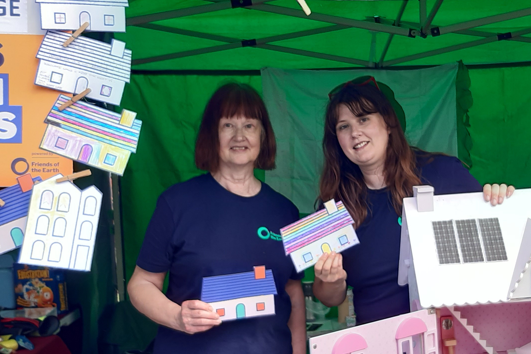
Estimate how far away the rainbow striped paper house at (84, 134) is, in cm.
189.6
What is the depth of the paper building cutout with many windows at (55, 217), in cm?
188.0
